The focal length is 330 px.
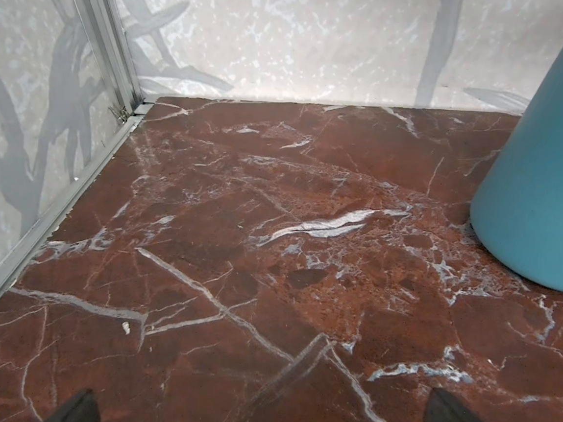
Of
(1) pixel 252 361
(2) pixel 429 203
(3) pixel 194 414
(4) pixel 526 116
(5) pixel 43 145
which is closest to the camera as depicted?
(3) pixel 194 414

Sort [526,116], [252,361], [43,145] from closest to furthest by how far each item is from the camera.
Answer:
[252,361], [526,116], [43,145]

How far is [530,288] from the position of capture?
22.8 centimetres

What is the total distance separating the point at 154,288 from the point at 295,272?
0.322 feet

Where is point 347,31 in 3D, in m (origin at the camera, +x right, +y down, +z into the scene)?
(0.074, -0.191, 0.386)

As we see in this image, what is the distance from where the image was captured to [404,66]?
405 millimetres

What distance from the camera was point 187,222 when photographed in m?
0.264

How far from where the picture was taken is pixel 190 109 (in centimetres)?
39.1

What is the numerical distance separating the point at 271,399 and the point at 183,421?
0.047 meters

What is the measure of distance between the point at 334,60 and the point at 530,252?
288mm

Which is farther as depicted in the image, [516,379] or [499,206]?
[499,206]

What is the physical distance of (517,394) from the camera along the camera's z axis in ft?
0.592

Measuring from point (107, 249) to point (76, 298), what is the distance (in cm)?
4.1

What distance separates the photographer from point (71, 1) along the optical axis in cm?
35.8

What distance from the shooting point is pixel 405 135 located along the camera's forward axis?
0.349 meters

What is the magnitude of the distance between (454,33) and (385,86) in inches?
3.27

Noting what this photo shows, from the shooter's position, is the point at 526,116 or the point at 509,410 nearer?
the point at 509,410

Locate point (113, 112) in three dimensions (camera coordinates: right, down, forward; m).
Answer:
(-0.230, -0.125, 0.440)

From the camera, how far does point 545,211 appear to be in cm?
20.4

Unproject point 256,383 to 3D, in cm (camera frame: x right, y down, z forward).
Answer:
(-1.4, 9.0, 18.0)

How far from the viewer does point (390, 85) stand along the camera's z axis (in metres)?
0.419

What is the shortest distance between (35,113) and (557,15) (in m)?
0.540

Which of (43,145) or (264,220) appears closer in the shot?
(264,220)
